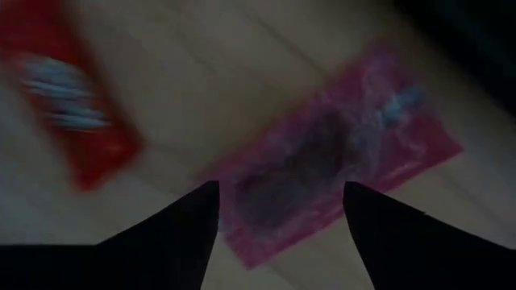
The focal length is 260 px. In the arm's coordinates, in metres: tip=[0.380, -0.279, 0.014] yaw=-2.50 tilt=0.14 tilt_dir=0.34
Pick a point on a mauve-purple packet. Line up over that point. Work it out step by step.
Mauve-purple packet: at (339, 177)
Going straight down, the gripper lands at: (287, 172)
Gap right in the picture ≈ 0.025 m
Gap up in the picture ≈ -0.002 m
Picture right, in the arm's axes = (cos(yaw), sin(yaw)) = (cos(-2.50), sin(-2.50)) = (-0.801, -0.598)
Picture up, in the arm's axes = (-sin(yaw), cos(yaw)) = (0.598, -0.801)
Move = gap right × picture right + gap up × picture up = 0.025 × (-0.801, -0.598) + (-0.002) × (0.598, -0.801) = (-0.021, -0.013) m
New position = tip + move = (0.380, -0.279) + (-0.021, -0.013) = (0.359, -0.292) m
Distance to move = √((-0.021)² + (-0.013)²) = 0.025 m
Lined up before moving (within 0.02 m)? 0.025 ≥ 0.02, so no
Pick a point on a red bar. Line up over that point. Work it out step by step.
Red bar: at (69, 105)
Going straight down, the gripper lands at: (287, 172)
Gap right in the picture ≈ -0.093 m
Gap up in the picture ≈ 0.034 m
Picture right, in the arm's axes = (cos(yaw), sin(yaw)) = (cos(-2.50), sin(-2.50)) = (-0.801, -0.598)
Picture up, in the arm's axes = (-sin(yaw), cos(yaw)) = (0.598, -0.801)
Move = gap right × picture right + gap up × picture up = -0.093 × (-0.801, -0.598) + 0.034 × (0.598, -0.801) = (0.095, 0.028) m
New position = tip + move = (0.380, -0.279) + (0.095, 0.028) = (0.475, -0.251) m
Distance to move = √(0.095² + 0.028²) = 0.099 m
Lined up before moving (within 0.02 m)? 0.099 ≥ 0.02, so no
